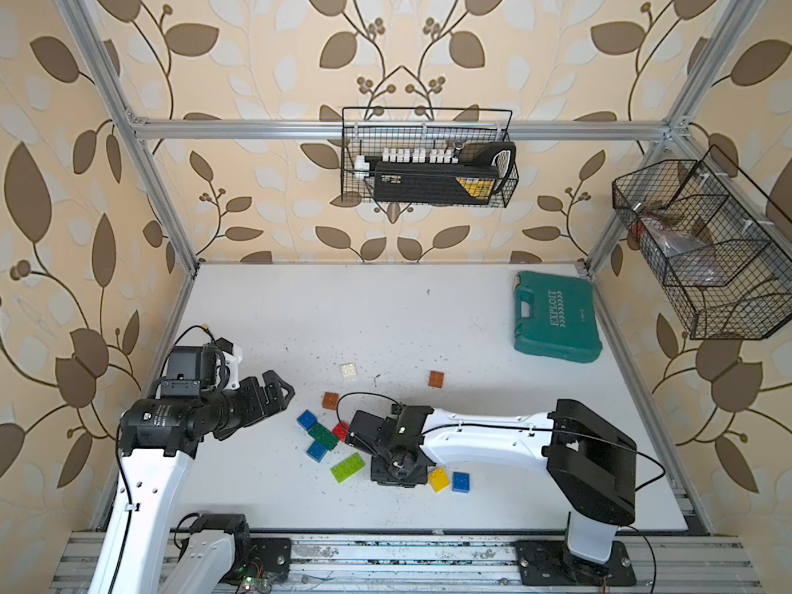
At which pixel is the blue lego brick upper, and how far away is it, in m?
(306, 419), 0.915 m
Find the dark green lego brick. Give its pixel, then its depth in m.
(324, 436), 0.897 m
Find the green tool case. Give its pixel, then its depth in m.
(556, 315), 1.040 m
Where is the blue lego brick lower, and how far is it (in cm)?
(461, 482), 83.2 cm
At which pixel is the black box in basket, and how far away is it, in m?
(480, 171), 0.841 m
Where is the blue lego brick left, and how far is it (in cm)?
(316, 450), 86.7 cm
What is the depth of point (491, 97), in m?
0.891
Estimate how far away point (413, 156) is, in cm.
83.8
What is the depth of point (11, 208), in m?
0.646
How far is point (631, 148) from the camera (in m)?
0.981
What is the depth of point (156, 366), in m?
1.073
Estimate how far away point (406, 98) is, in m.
0.892
